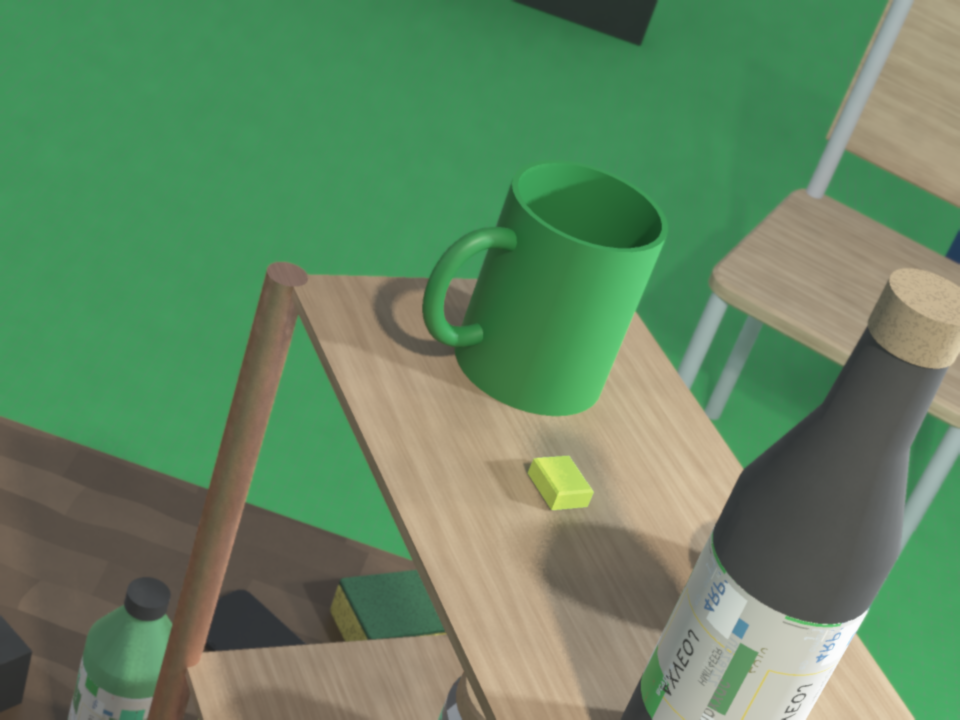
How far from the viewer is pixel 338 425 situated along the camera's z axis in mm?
2755

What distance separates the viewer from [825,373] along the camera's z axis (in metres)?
3.304

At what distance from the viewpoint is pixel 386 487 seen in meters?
0.775

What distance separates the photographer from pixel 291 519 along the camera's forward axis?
5.206 feet

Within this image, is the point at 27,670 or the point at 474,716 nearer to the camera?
the point at 474,716

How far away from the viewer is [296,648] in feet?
3.498

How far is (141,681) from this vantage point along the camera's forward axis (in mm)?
1224

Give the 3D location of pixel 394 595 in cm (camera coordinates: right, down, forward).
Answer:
(-7.2, 19.8, 148.9)

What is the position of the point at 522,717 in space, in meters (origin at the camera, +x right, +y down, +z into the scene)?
(0.016, 0.138, 0.686)

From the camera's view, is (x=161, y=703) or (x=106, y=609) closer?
(x=161, y=703)

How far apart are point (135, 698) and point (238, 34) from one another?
2659mm

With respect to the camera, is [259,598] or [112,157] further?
[112,157]

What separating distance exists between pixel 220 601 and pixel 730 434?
1.710 m

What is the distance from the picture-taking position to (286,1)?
3.908 metres

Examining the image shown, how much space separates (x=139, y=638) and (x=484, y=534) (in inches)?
20.62

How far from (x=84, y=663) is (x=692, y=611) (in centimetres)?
72.1

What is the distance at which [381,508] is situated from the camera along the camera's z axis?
8.616 feet
